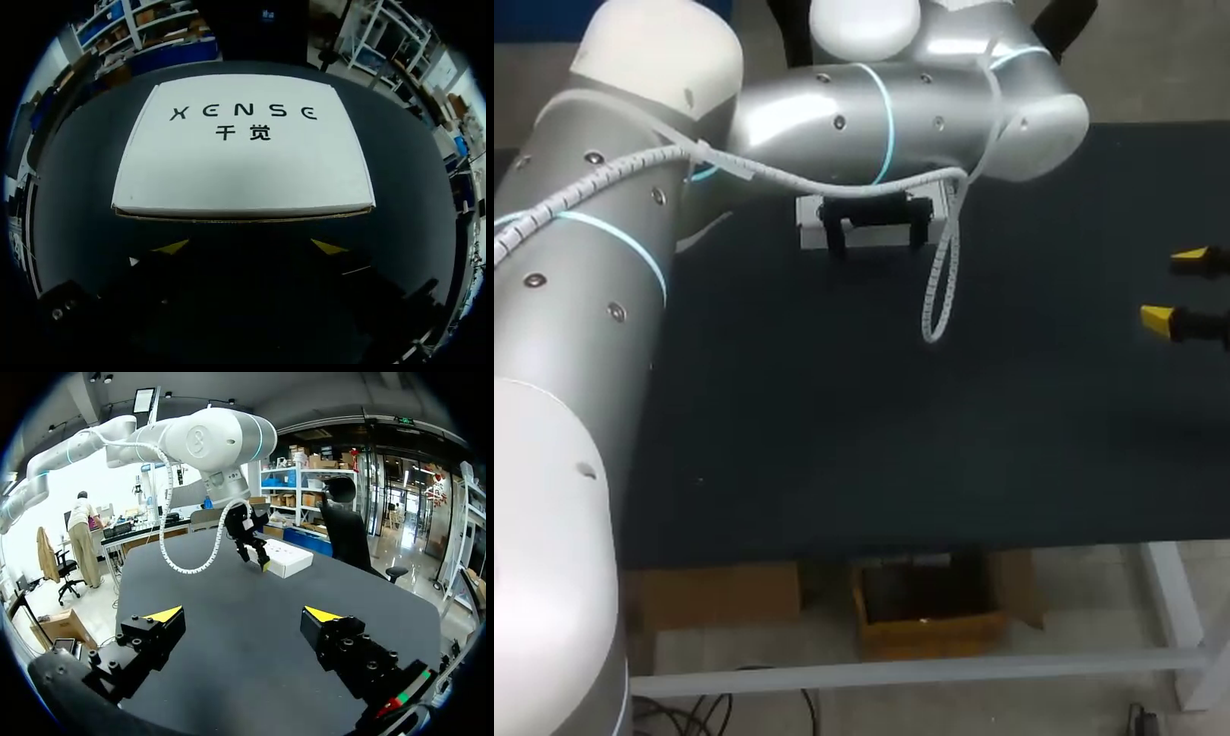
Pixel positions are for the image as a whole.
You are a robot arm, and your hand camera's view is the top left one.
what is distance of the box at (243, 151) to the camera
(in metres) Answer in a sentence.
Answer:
The distance between the lens and the box at (243, 151) is 0.110m.
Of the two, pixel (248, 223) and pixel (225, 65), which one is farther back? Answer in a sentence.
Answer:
For pixel (248, 223) versus pixel (225, 65), the deeper object is pixel (225, 65).
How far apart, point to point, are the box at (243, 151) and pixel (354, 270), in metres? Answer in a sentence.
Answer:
A straight line from the box at (243, 151) to pixel (354, 270) would be 0.101m long.
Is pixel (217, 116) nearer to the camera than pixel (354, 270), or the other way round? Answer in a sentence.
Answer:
Checking pixel (354, 270) against pixel (217, 116), the one with less depth is pixel (354, 270).
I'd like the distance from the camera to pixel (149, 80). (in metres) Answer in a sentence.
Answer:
Pixel (149, 80) lies at roughly 0.200m from the camera.
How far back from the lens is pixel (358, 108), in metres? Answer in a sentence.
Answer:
The depth at pixel (358, 108) is 0.196m.
